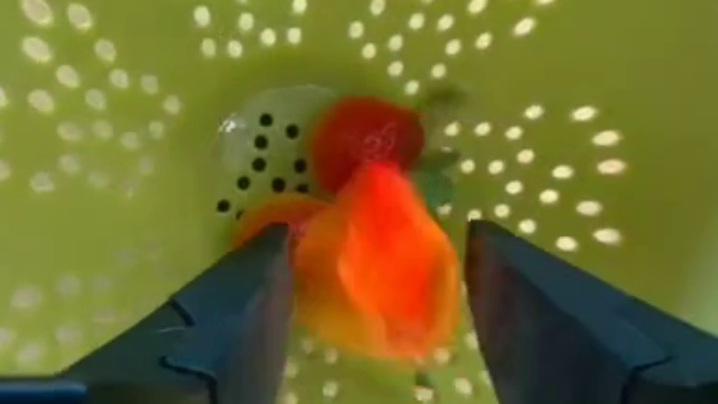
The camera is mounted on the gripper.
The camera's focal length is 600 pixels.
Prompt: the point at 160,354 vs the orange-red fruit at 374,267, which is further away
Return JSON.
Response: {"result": "orange-red fruit at 374,267"}

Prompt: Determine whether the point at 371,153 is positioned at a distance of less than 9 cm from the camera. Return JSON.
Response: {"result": false}

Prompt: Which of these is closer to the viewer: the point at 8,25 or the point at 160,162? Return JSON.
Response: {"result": "point at 8,25"}

